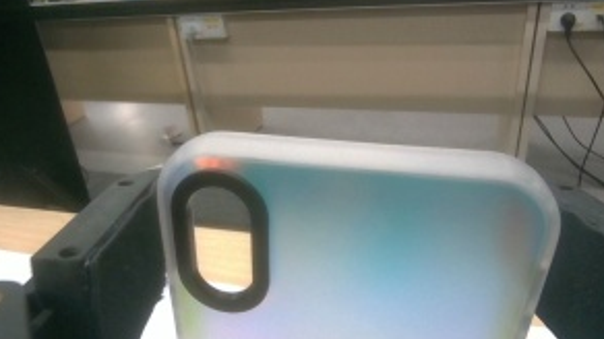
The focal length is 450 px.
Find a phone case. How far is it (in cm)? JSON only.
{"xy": [377, 323], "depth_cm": 8.4}
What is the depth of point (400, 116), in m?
1.803
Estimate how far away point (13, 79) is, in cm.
130.8
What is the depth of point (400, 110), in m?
1.590
